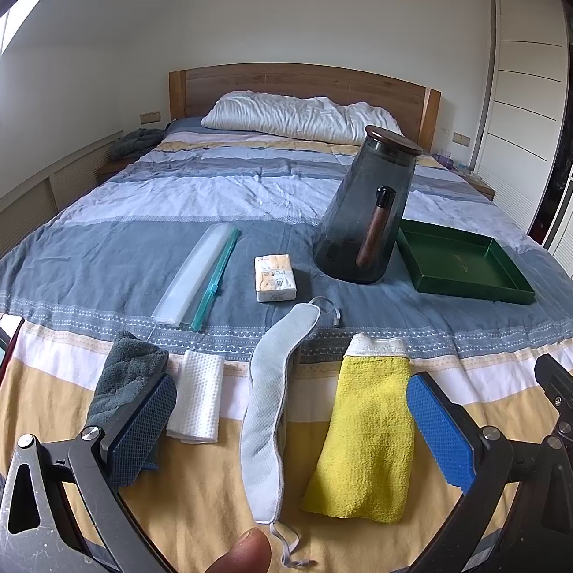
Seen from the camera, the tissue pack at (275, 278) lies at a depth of 37.6 cm.
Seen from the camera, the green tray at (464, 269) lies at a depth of 48.4 cm.
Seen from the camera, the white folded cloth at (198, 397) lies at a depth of 26.0 cm.
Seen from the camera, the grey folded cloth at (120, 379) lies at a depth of 23.0 cm.
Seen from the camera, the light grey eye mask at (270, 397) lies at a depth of 23.5 cm.
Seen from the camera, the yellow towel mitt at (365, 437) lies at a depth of 21.1 cm.
